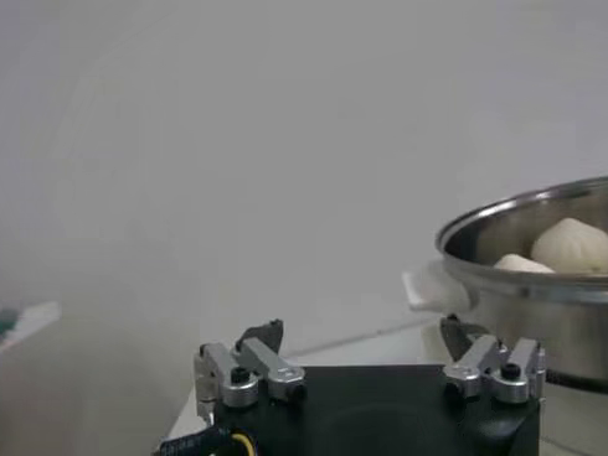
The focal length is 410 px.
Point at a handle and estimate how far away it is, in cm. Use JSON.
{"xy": [434, 290], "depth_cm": 31.9}
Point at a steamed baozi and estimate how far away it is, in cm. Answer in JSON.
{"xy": [576, 249], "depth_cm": 37.9}
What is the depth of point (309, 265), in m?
0.672
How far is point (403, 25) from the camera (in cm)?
61.4
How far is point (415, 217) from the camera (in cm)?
67.2
